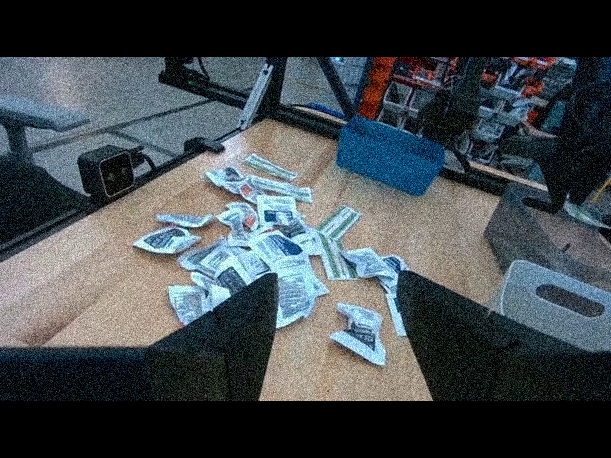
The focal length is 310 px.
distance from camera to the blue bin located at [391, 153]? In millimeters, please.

523 millimeters.

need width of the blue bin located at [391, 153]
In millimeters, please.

178 millimeters.

